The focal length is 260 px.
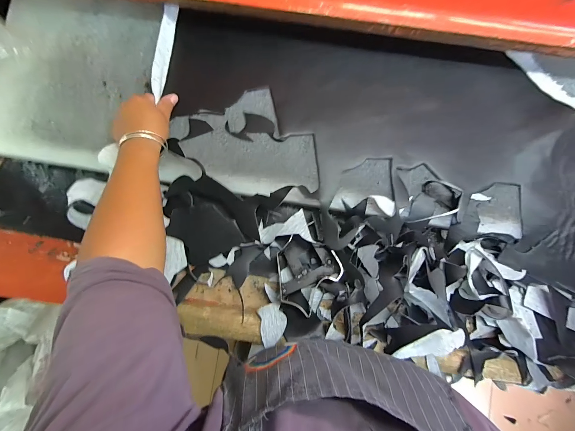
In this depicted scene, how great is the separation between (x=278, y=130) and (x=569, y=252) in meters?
0.531

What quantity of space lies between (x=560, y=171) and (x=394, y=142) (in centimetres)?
28.2

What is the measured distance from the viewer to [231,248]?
45.6 cm

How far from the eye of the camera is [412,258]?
45.1 cm

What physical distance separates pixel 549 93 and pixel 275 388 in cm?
63.0

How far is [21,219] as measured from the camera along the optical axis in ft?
1.454

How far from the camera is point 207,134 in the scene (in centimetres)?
44.9

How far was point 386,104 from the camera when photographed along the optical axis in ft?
1.512

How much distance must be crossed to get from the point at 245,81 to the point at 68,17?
33.8 cm

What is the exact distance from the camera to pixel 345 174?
44.6 centimetres

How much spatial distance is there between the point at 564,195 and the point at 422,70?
0.324 metres

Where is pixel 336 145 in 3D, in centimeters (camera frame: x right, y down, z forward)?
(8.7, -12.3, 45.1)

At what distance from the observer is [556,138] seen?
43.4 centimetres

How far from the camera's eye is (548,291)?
42.8cm

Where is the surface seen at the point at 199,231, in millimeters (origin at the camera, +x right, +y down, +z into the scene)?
(-154, 28, 450)

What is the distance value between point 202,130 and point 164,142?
73 millimetres

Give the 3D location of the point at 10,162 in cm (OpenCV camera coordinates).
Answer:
(-51.4, -9.8, 47.7)

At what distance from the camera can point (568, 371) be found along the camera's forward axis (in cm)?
40.7
